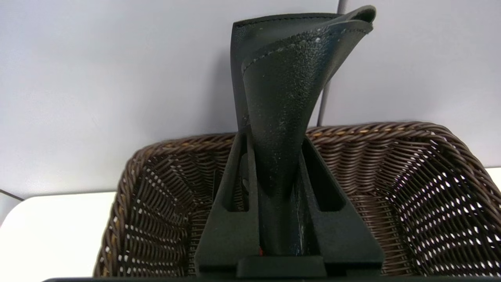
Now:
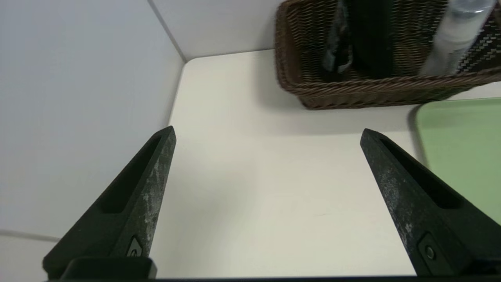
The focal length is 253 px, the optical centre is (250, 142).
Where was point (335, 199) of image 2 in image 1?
out of view
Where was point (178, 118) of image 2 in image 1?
out of view
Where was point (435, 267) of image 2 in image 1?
on the gripper
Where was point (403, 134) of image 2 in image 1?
out of view
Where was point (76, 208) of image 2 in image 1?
out of view
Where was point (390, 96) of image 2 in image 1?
out of view
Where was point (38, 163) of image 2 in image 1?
out of view
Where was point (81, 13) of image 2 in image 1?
out of view
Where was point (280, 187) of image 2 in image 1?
out of view
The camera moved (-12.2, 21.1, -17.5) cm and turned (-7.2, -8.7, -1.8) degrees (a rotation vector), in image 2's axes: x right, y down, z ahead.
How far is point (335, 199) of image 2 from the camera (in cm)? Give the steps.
In image 1: out of view, so can't triangulate
Depth ~ 36.4 cm
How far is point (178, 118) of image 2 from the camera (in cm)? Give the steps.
In image 1: out of view, so can't triangulate
Depth ~ 50.2 cm
